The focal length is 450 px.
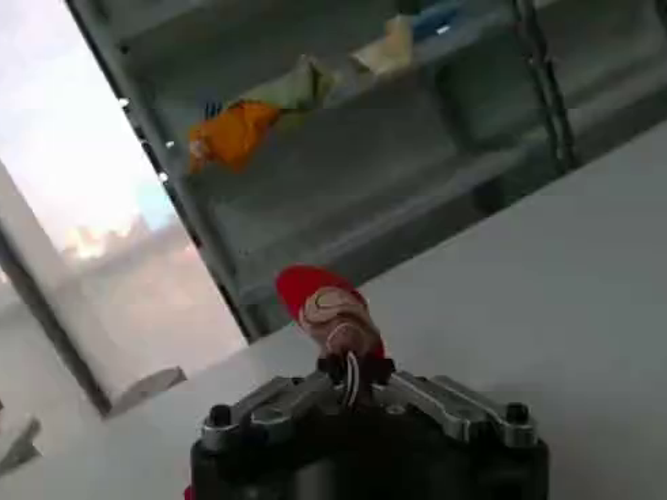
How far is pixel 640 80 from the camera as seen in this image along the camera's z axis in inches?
55.40

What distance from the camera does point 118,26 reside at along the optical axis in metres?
1.026

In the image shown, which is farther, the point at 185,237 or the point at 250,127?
the point at 185,237

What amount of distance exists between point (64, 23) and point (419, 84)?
47.60 inches

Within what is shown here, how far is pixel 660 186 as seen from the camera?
1.739ft

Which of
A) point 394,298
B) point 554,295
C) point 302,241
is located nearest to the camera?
point 554,295

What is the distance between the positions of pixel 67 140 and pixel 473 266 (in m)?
1.523

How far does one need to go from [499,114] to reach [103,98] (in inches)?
54.46

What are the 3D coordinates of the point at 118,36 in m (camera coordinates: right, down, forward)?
(-0.495, -0.493, 1.024)

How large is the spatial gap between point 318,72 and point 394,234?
2.191 ft

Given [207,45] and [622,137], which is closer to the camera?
[207,45]

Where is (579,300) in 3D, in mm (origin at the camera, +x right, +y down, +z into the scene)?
(215, 45, 392)

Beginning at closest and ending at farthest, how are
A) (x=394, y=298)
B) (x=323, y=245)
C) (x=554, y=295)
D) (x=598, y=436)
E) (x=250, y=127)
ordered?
(x=598, y=436) < (x=554, y=295) < (x=394, y=298) < (x=250, y=127) < (x=323, y=245)

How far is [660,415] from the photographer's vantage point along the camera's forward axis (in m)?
0.258

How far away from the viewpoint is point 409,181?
150.6 centimetres

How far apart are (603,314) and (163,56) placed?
1346 mm

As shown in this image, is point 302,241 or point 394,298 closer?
point 394,298

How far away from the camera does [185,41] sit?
1.285 meters

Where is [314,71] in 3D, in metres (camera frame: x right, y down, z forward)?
(-0.047, -0.431, 1.087)

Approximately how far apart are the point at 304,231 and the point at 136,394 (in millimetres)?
812

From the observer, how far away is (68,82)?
4.940 feet

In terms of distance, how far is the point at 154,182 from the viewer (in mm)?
1593

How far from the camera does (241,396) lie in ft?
1.657
